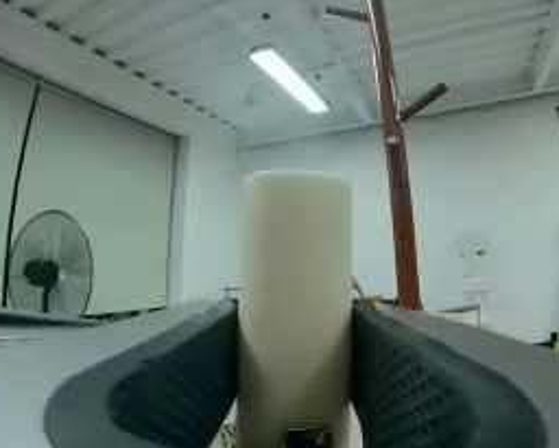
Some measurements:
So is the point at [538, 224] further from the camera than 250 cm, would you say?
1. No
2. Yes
2
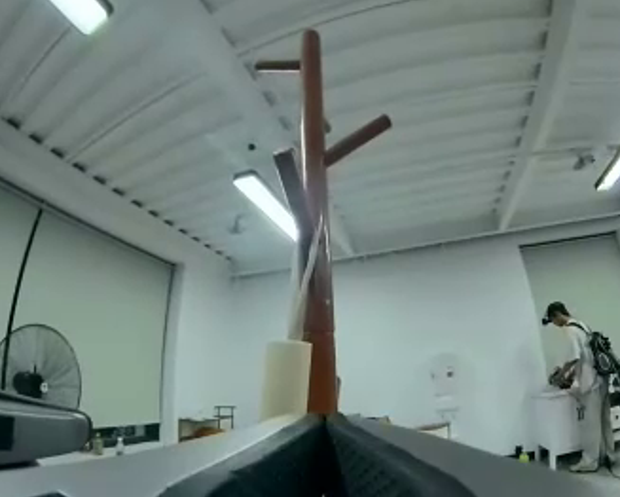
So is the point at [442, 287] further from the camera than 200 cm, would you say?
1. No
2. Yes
2
